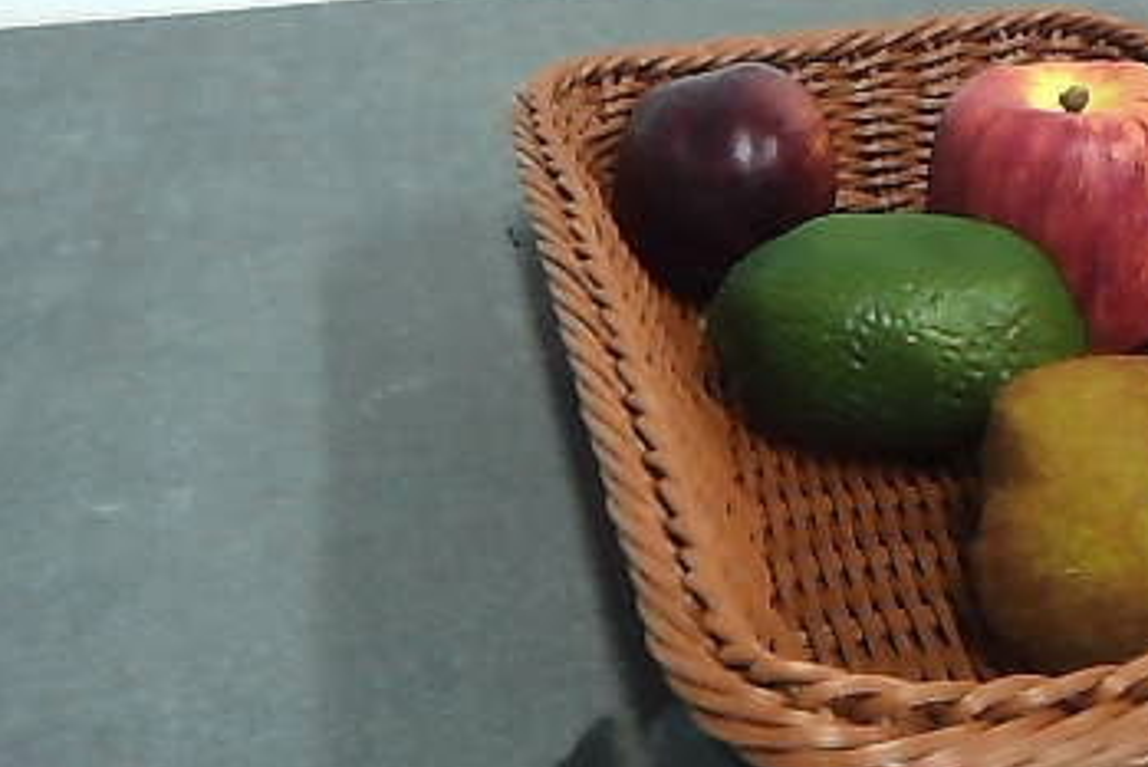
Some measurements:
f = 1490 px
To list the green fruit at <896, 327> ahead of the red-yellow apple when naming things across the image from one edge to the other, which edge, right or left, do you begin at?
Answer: Left
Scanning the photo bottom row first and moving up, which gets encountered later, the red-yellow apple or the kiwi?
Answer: The red-yellow apple
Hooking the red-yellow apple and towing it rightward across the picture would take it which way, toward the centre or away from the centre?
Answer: Away from the centre
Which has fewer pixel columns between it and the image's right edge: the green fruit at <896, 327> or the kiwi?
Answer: The kiwi
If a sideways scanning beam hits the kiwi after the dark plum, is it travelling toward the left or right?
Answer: Right
